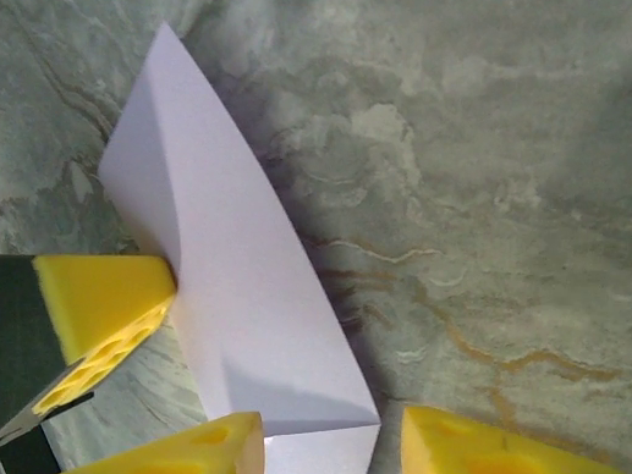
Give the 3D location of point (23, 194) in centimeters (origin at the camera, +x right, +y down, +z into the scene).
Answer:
(-17.0, -2.4, 28.0)

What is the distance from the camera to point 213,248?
14.3 cm

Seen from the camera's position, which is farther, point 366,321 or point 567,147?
point 366,321

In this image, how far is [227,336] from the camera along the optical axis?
15.0 centimetres

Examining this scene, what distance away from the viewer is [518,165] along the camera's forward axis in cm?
7.5

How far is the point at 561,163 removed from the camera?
2.76 inches

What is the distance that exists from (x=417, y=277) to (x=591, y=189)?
1.44 inches

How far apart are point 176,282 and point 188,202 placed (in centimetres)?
3.7

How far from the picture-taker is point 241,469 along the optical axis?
72mm

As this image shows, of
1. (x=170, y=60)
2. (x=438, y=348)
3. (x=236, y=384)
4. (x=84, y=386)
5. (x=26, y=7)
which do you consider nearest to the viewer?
(x=438, y=348)

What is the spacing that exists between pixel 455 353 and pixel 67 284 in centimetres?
11.5

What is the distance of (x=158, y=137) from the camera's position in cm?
14.5

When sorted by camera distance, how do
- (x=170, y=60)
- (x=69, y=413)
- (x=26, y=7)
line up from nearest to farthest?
(x=170, y=60)
(x=26, y=7)
(x=69, y=413)

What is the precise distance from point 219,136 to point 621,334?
0.098 metres

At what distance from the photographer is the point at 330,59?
0.313 ft

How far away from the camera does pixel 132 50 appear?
0.488ft

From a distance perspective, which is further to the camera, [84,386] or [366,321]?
[84,386]

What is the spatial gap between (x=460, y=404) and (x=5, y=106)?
0.274 metres

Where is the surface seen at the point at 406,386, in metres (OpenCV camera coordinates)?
(0.020, 0.033, 0.105)

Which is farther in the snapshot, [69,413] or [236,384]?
[69,413]

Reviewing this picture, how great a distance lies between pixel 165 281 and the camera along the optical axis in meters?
0.164

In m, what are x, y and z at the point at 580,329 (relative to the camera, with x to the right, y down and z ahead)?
(0.042, 0.015, 0.074)
